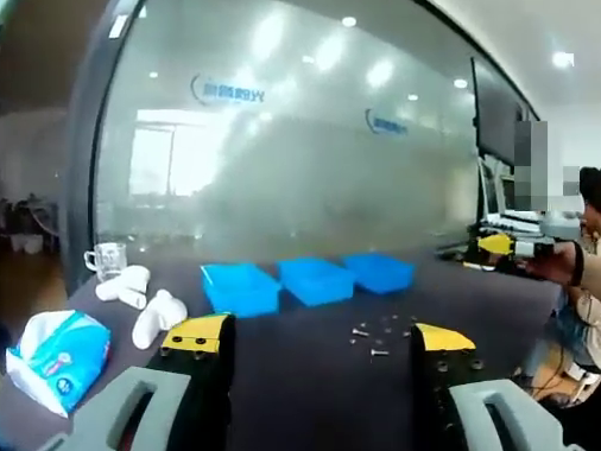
What's the depth to the dark table seen at column 304, row 391?
Depth: 23 centimeters.
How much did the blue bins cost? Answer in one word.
Unknown
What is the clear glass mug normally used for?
It is normally used for holding drinks.
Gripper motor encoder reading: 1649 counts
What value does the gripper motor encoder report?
1649 counts
Measure point column 513, row 124 to point column 134, row 302, straight line.
Looks like 149 centimeters.
Distance of point column 419, row 84 from camera < 80 centimeters?
No.
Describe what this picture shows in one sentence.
Two gripper jaws with yellow tips reach over a dark table holding three blue bins, some scattered screws, white gloves or cloths, a glass mug and a blue and white packet, with a frosted glass wall behind.
